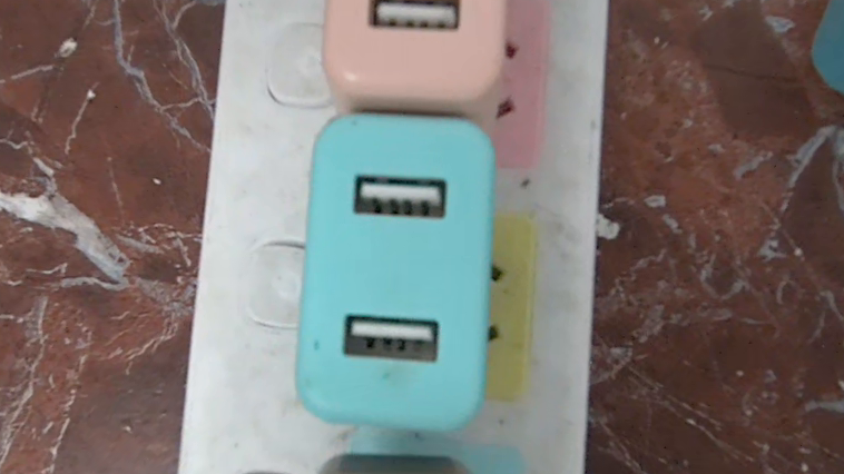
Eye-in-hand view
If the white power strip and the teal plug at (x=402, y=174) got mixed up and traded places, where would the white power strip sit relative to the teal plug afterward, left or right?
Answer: right
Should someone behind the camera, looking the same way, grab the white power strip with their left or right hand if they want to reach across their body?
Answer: right
